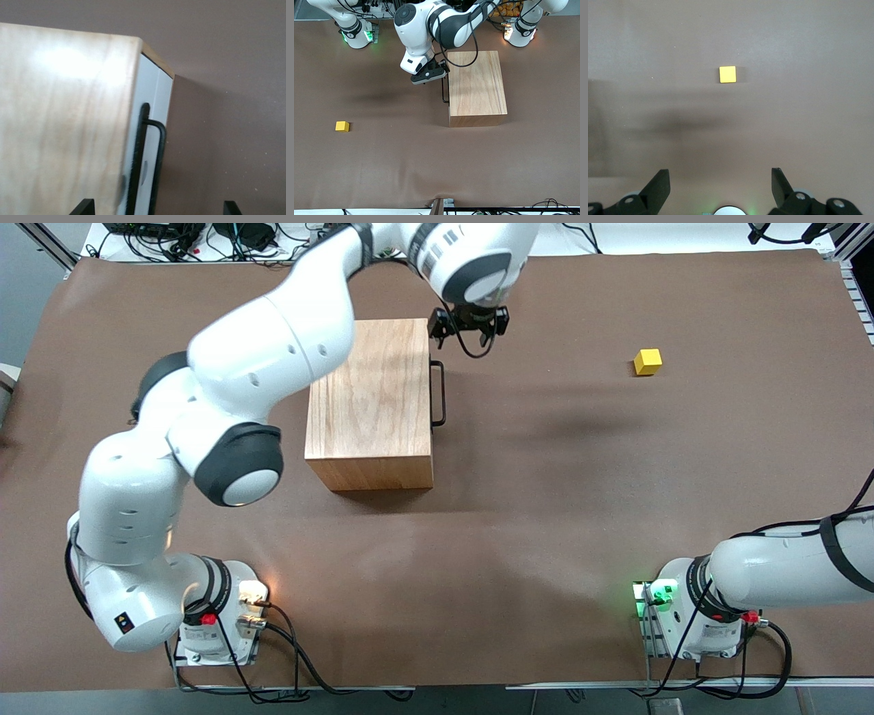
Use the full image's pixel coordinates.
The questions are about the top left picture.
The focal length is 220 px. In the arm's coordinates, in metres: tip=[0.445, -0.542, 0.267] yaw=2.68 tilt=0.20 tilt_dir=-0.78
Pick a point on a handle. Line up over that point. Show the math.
Handle: pixel (154, 178)
Where the gripper would land: (194, 157)
Gap right in the image ≈ -0.034 m
Gap up in the image ≈ -0.001 m
Image right, in the arm's axes = (cos(yaw), sin(yaw)) = (cos(2.68), sin(2.68)) = (-0.895, 0.445)
Image up, in the arm's axes = (-sin(yaw), cos(yaw)) = (-0.445, -0.895)
Move = gap right × image right + gap up × image up = -0.034 × (-0.895, 0.445) + (-0.001) × (-0.445, -0.895) = (0.031, -0.014) m
Goal = tip + move = (0.445, -0.542) + (0.031, -0.014) = (0.476, -0.556) m
Distance to move = √(0.031² + (-0.014)²) = 0.034 m
Lined up before the move (within 0.02 m)? 0.034 ≥ 0.02, so no
